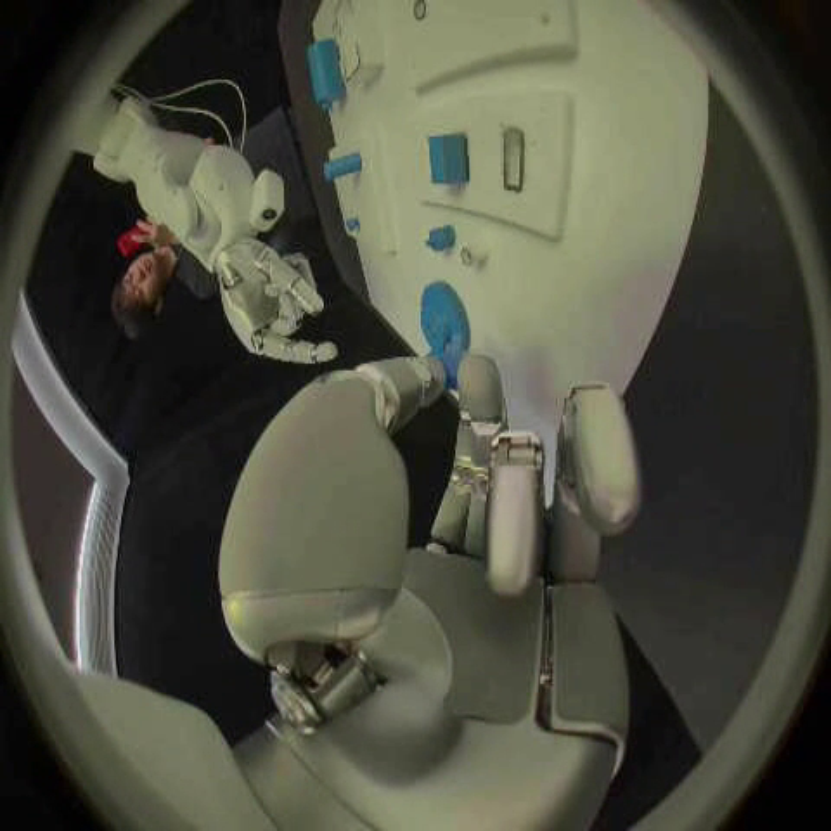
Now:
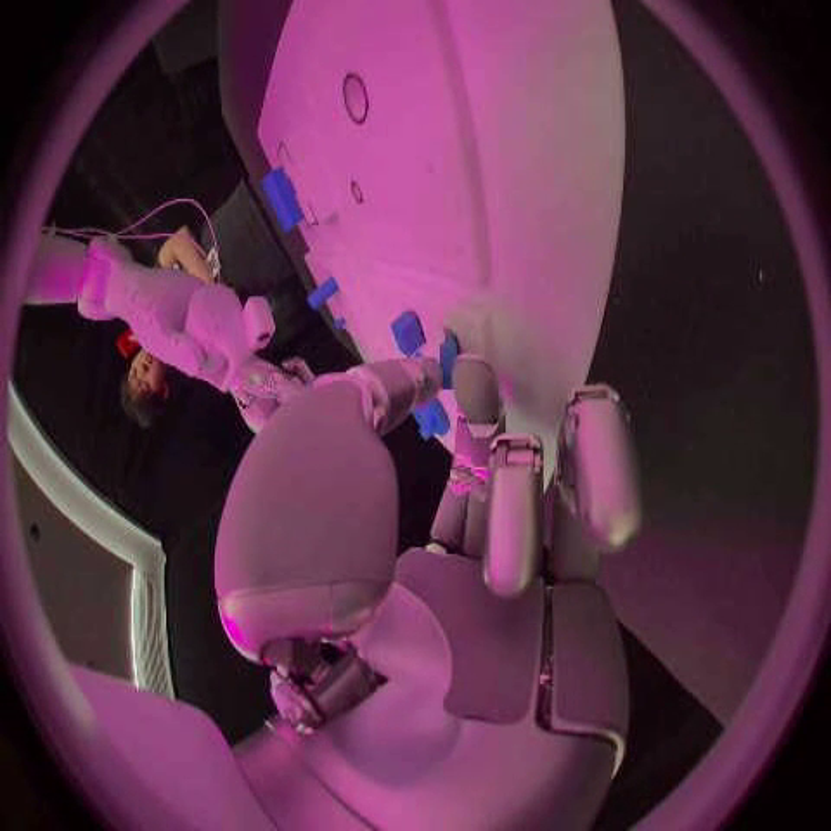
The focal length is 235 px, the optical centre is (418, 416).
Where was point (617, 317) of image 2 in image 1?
moved
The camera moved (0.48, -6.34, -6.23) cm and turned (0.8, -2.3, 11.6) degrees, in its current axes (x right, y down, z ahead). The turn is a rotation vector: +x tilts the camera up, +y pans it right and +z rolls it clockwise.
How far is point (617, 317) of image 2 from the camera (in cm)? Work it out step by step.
In image 1: it moved, so can't triangulate
Depth ≈ 6.9 cm
